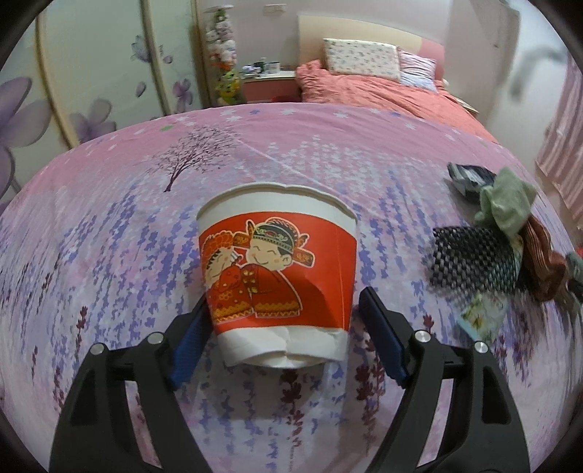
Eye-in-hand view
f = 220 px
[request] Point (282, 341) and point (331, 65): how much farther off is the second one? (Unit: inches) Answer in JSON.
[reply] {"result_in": 49.2}
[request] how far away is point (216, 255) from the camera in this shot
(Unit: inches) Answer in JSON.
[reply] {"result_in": 3.8}
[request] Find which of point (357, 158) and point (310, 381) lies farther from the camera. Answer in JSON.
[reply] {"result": "point (357, 158)"}
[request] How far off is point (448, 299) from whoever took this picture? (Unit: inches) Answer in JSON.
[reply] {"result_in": 4.6}
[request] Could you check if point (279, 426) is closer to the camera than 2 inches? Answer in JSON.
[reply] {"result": false}
